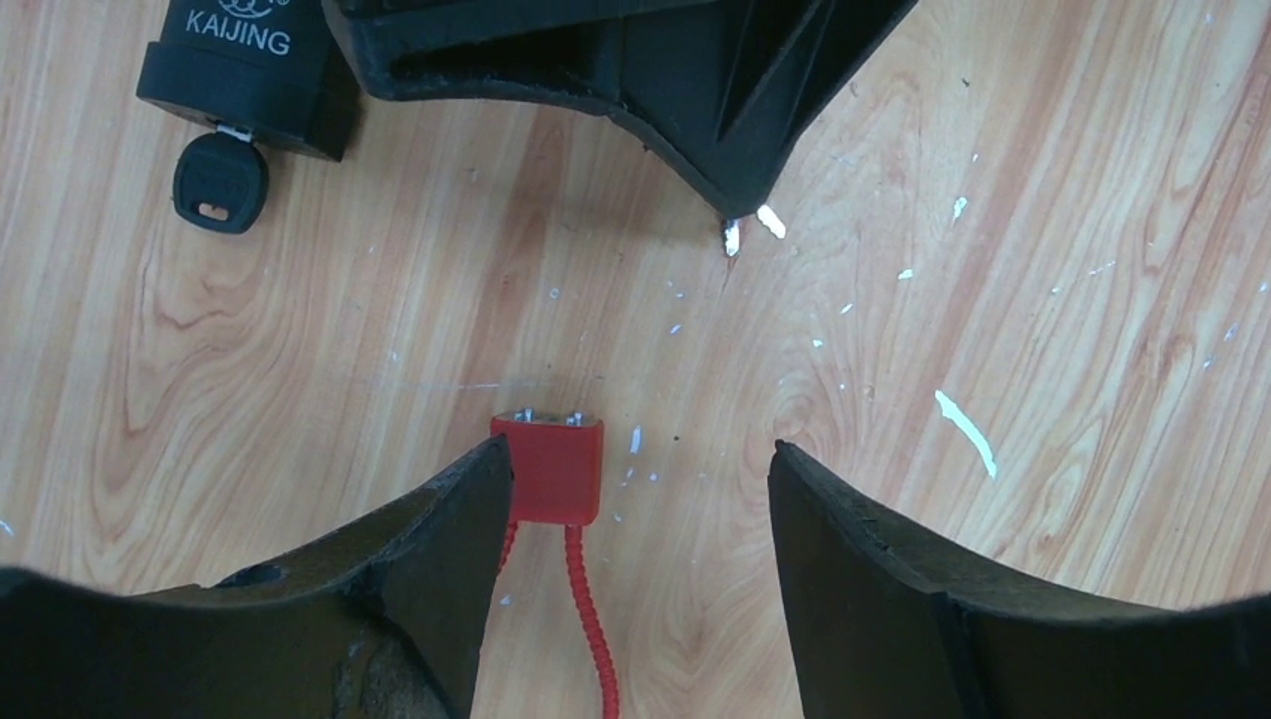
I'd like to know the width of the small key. Close to 2.8 cm.
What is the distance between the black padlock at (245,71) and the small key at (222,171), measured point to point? I get 3.0 cm.
